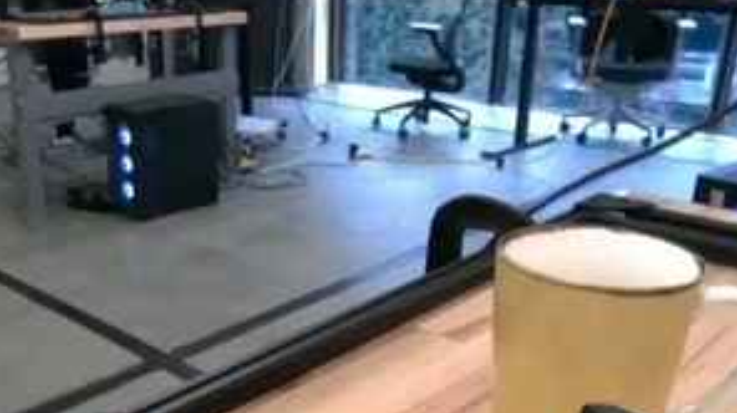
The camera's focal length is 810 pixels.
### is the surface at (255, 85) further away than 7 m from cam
No.

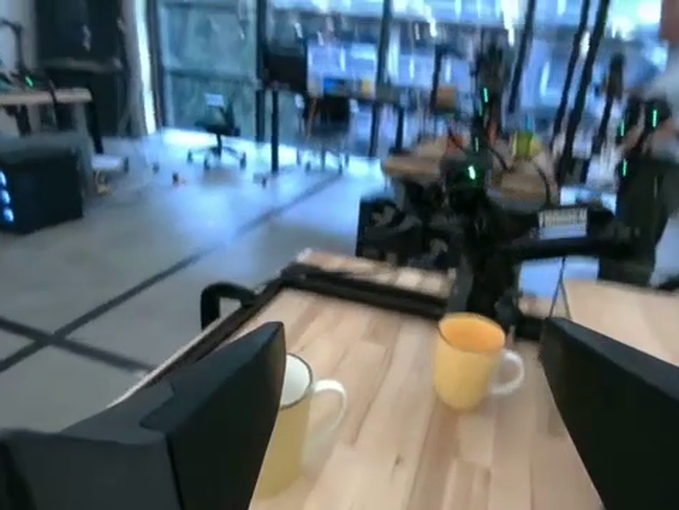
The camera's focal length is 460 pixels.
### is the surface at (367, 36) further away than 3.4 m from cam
Yes.

